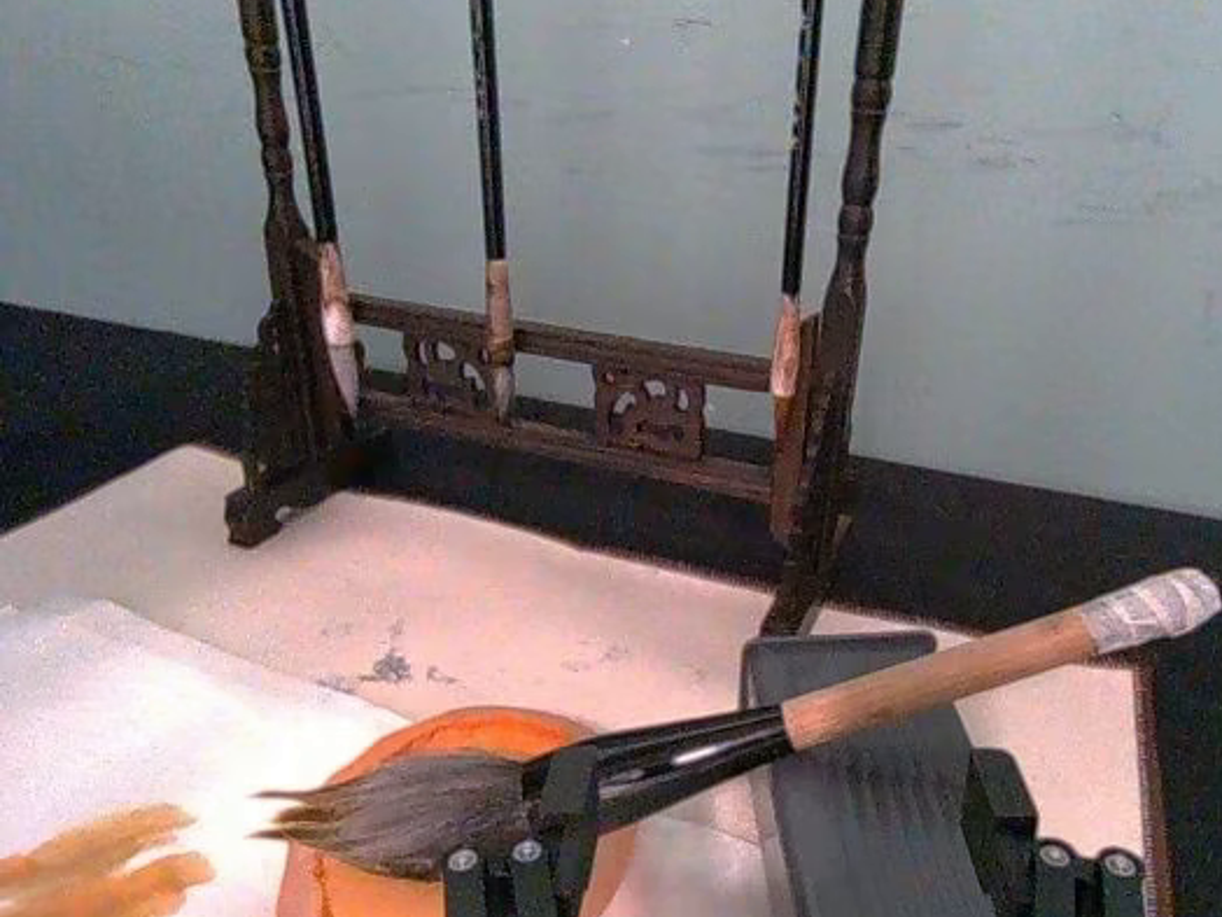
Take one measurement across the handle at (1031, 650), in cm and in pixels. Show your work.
Physical size ≈ 11.5 cm
Opposite edges: (787, 732), (1216, 589)
Size in pixels = √((1216 - 787)² + (732 - 589)²) = 452 px
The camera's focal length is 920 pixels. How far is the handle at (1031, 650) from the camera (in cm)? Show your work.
Depth = focal length × physical size / size in pixels = 920 × 11.5 / 452 = 23.4 cm
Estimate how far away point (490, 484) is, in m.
0.473
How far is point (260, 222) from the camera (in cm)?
60.3
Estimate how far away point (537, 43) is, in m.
0.491
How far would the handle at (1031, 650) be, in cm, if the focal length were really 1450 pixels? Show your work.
Depth = focal length × physical size / size in pixels = 1450 × 11.5 / 452 = 36.9 cm
